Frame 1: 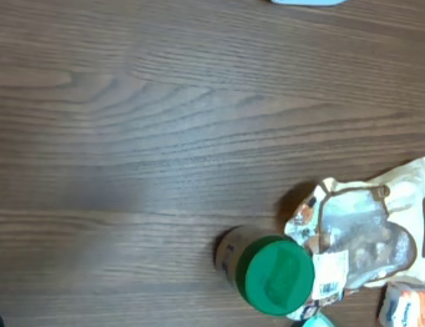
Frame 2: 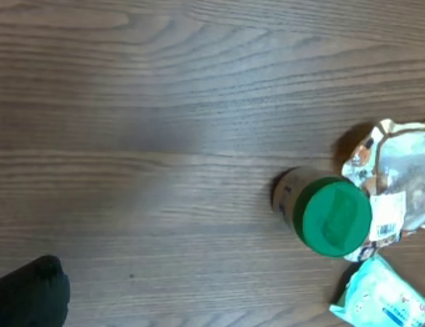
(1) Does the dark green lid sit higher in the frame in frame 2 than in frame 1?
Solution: Yes.
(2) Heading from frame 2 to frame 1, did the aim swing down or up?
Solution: Up.
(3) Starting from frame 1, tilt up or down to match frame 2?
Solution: Down.
